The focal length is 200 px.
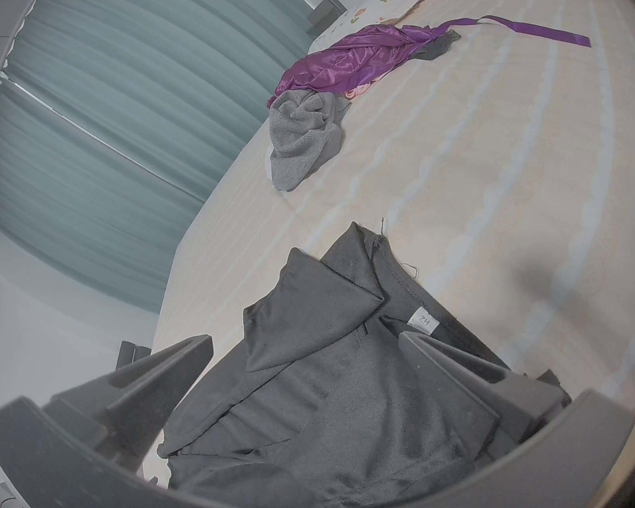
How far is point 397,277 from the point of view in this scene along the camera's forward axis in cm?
16.8

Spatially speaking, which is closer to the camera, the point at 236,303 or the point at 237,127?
the point at 236,303

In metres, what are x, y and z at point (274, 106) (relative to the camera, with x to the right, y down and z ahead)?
(-0.076, -0.270, 0.314)

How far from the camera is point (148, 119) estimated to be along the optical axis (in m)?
0.948

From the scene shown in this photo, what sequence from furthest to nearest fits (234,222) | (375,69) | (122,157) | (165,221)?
(165,221)
(122,157)
(234,222)
(375,69)

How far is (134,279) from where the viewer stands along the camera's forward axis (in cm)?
165.8

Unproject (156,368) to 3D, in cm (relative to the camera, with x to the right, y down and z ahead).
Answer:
(-5.4, 4.0, 5.2)

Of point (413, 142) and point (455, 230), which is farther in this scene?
point (413, 142)

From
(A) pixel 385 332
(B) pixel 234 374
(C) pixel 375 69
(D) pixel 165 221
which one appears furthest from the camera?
(D) pixel 165 221

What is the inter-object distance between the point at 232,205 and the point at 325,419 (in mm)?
653

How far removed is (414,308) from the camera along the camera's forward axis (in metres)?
0.150

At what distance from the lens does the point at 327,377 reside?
16.2cm

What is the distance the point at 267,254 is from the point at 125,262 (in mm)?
2149

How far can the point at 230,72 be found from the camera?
3.240 ft

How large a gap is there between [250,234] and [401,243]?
323 mm

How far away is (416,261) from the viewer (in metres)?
0.165

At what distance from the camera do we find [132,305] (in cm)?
177.8

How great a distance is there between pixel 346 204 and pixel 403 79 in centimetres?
26.8

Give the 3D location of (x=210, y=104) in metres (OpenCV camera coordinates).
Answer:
(-0.728, -1.028, 1.075)

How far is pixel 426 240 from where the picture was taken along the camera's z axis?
16.5 centimetres

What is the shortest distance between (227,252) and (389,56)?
569 mm

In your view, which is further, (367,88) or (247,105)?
(247,105)

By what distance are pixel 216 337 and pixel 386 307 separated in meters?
0.325
